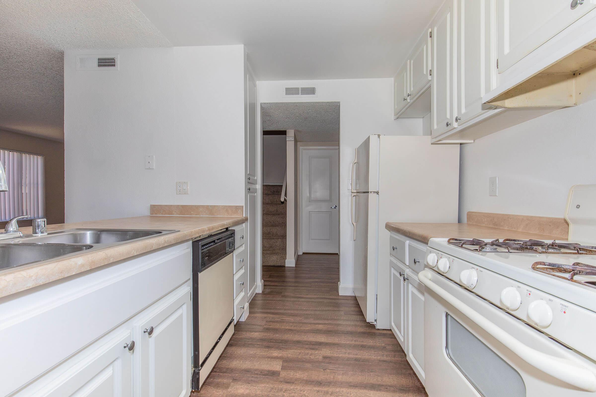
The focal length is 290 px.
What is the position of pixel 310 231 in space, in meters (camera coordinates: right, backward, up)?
(0.24, -5.58, -0.63)

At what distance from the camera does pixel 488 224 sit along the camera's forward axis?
1875 millimetres

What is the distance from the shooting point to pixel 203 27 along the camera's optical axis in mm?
2223

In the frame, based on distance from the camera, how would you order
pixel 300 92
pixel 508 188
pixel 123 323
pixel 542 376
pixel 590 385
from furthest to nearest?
pixel 300 92, pixel 508 188, pixel 123 323, pixel 542 376, pixel 590 385

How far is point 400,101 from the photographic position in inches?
113

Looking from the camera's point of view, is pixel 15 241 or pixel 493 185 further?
pixel 493 185

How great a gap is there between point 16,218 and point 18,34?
2031mm

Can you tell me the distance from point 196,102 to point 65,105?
3.77ft

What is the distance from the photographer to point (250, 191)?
111 inches

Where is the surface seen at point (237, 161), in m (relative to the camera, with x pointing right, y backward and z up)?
(-0.52, -2.51, 0.32)

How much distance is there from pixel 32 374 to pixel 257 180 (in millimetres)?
2620

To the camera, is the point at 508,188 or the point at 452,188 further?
the point at 452,188

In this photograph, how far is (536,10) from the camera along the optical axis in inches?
41.4

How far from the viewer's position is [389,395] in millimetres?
1547

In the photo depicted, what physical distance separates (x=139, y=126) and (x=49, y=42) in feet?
3.08

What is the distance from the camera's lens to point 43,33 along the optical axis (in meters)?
2.26

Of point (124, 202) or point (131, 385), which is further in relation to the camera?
point (124, 202)

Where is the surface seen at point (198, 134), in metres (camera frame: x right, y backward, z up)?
(-0.87, -2.54, 0.55)

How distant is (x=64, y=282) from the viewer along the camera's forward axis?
72 centimetres

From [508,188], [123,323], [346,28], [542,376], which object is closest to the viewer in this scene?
[542,376]

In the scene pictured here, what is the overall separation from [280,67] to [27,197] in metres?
6.25

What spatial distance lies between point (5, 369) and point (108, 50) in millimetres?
2770

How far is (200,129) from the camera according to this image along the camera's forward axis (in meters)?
2.53
